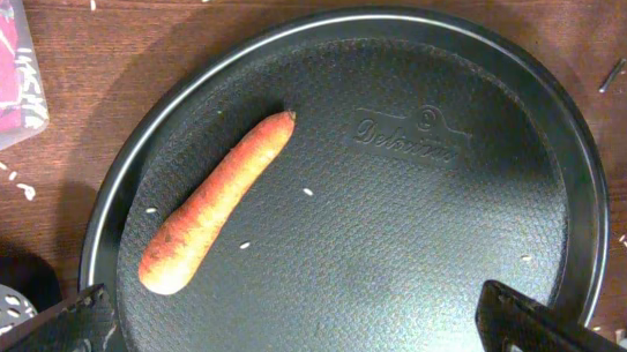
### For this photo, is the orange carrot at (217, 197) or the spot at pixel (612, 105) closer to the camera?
the orange carrot at (217, 197)

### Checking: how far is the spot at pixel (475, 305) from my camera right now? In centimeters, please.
29.6 centimeters

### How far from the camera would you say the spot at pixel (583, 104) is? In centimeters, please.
28.0 centimeters

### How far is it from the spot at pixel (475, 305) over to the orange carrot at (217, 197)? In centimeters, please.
21.6 centimeters

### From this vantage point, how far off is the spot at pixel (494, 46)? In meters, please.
0.240 meters

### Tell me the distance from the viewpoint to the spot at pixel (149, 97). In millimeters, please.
214 millimeters

